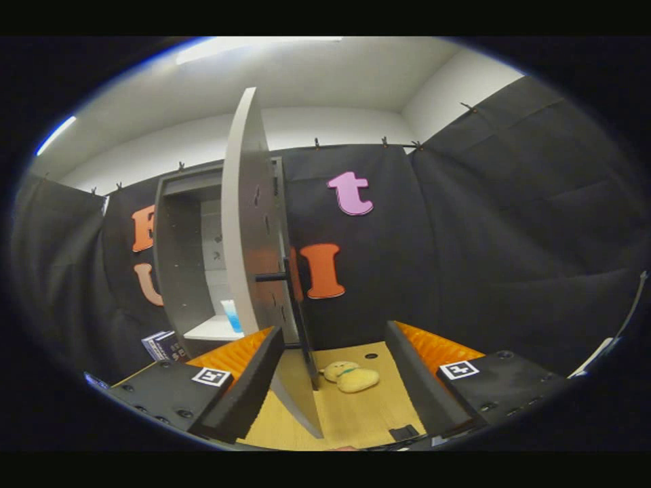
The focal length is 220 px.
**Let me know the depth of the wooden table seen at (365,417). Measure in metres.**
about 0.42 metres

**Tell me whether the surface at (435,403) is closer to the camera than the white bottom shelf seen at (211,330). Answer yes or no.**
yes

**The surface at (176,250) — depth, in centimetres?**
about 61 centimetres

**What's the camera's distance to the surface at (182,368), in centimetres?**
about 7 centimetres

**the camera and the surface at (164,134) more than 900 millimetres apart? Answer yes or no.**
yes

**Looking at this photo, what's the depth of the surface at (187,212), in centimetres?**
about 70 centimetres

